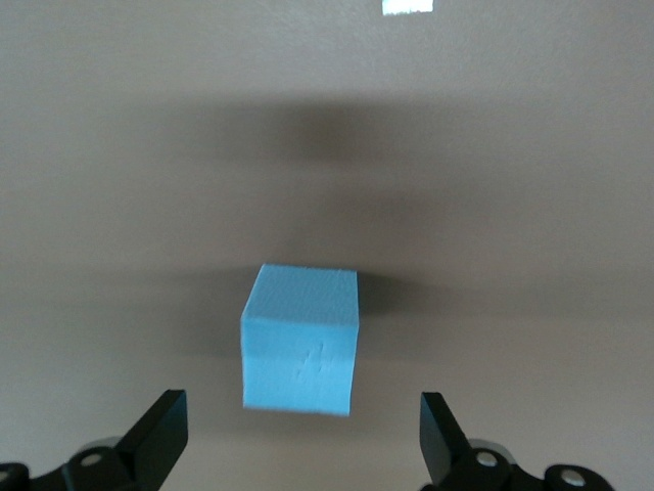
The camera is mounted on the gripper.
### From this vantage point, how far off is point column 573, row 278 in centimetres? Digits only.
24.3

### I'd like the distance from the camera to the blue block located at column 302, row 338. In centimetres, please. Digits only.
18.6

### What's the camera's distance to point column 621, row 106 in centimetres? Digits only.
20.2

